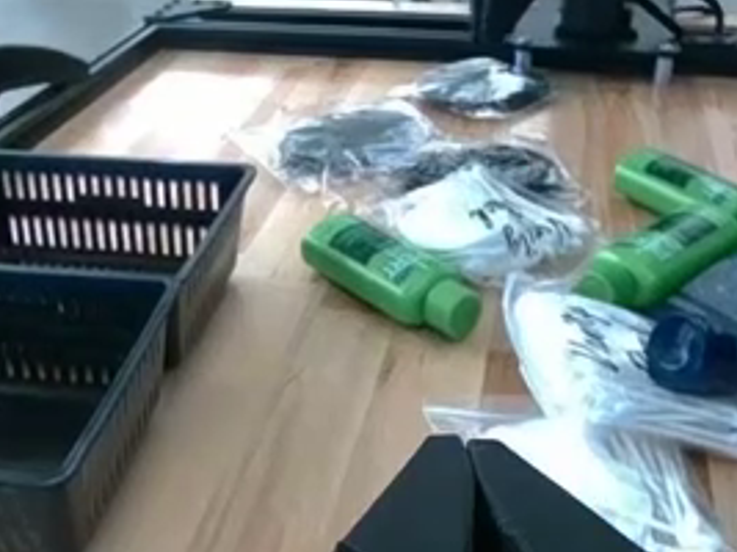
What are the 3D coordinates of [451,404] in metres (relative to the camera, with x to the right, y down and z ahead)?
(0.035, 0.054, 0.372)

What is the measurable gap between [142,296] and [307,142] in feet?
0.87

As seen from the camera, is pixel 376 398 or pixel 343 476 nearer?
pixel 343 476

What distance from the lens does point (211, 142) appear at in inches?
24.51

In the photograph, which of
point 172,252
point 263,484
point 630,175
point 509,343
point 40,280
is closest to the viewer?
point 263,484

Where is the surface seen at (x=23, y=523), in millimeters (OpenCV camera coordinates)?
(-111, 80, 283)

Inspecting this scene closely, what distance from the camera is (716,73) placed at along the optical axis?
72.7 centimetres

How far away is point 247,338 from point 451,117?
0.30 metres

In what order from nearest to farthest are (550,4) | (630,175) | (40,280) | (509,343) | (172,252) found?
(40,280), (509,343), (172,252), (630,175), (550,4)

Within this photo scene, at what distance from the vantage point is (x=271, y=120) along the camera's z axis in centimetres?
65.7

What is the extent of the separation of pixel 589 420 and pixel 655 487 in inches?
1.28

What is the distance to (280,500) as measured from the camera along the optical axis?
1.067ft

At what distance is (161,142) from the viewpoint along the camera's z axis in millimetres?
624

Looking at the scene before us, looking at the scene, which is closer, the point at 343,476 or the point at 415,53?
the point at 343,476

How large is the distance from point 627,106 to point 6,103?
0.46 m

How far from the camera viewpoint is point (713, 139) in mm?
611

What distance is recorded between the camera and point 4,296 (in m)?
0.37

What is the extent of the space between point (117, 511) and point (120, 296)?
3.41 inches

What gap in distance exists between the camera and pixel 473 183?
49.7cm

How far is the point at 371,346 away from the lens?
1.343 feet

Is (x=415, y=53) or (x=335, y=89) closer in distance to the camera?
(x=335, y=89)

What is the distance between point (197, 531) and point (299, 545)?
1.47 inches

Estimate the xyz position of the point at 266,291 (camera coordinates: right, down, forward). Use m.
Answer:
(-0.051, 0.008, 0.453)
